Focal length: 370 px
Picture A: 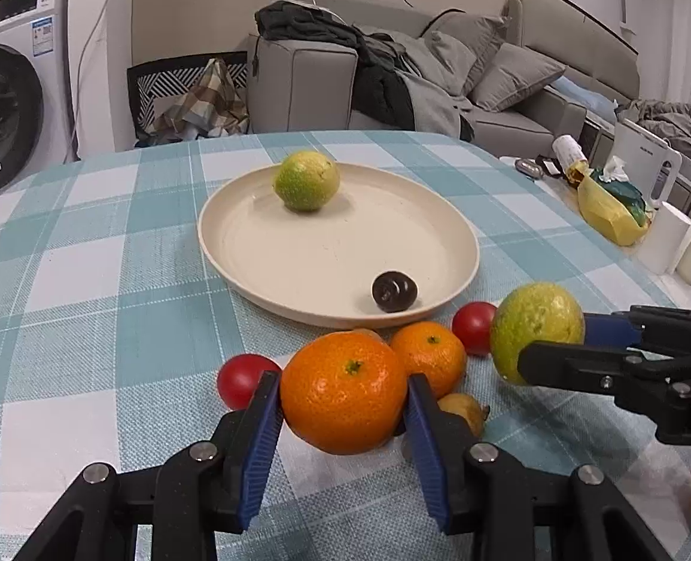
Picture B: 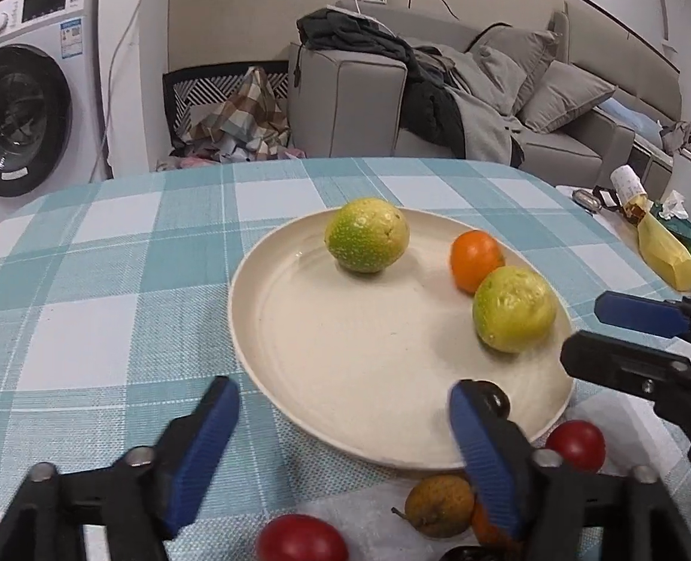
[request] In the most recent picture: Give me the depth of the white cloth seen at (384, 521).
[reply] about 12.5 cm
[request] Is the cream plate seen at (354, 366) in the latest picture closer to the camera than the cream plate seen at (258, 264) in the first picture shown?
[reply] yes
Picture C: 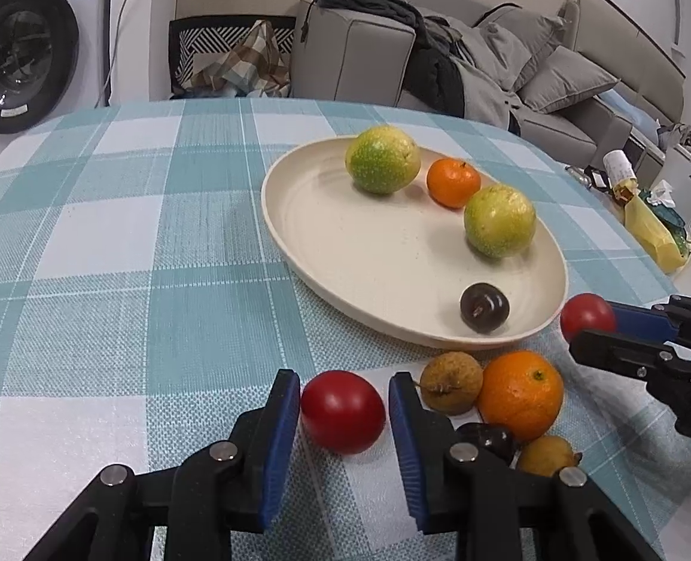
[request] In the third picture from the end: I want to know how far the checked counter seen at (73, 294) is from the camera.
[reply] about 19.8 cm
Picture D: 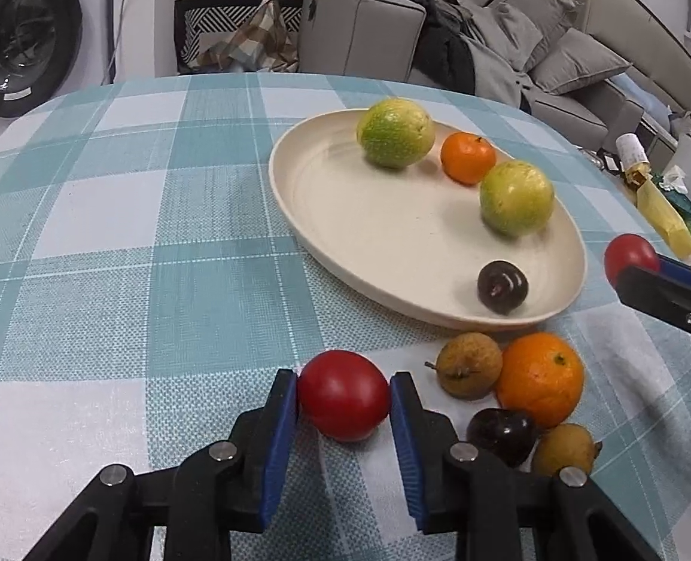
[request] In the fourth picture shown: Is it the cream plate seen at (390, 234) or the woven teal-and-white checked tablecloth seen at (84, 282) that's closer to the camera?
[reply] the woven teal-and-white checked tablecloth
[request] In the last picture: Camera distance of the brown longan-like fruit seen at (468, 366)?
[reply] about 13.0 cm
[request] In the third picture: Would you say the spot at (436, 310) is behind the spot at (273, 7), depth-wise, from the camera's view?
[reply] no
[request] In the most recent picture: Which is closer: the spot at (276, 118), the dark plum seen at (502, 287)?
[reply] the dark plum seen at (502, 287)
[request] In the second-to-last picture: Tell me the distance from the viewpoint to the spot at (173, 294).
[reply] about 16.7 cm
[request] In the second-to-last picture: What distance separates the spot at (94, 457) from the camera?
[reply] about 10.4 cm
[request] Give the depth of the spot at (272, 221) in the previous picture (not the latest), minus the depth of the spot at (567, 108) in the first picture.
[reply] -106.3 cm
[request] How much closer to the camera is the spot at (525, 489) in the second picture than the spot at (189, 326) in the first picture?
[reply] 13.5 cm
